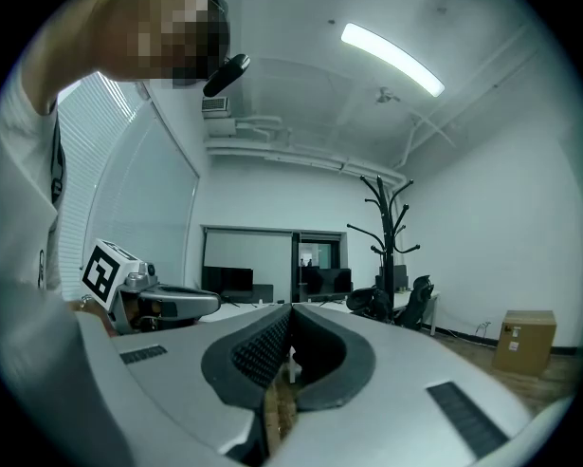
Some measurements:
Prompt: At what distance from the camera does point [188, 142] appear?
Response: 4.2 ft.

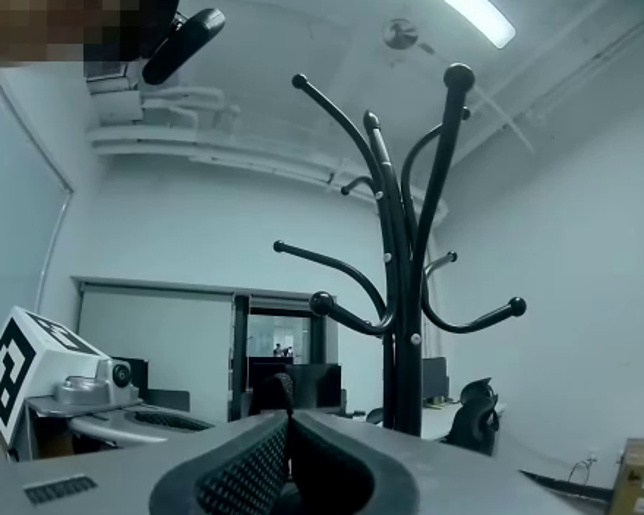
Prompt: At what distance from the camera does point [488, 236] appear?
Response: 7.1 ft.

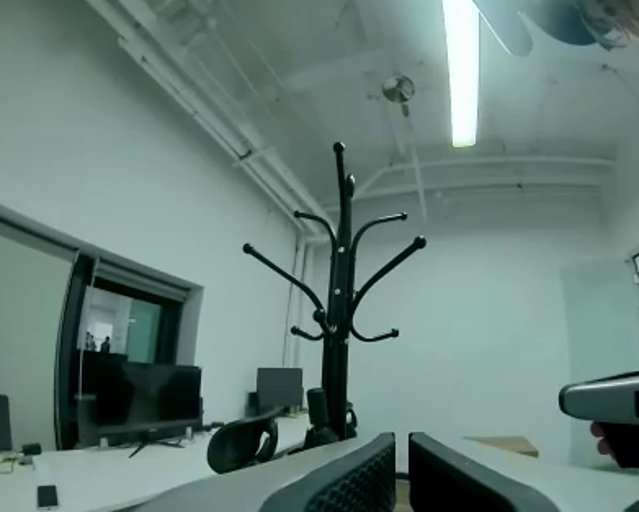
Prompt: At what distance from the camera does point [205, 233] appear?
Response: 6.7 ft.

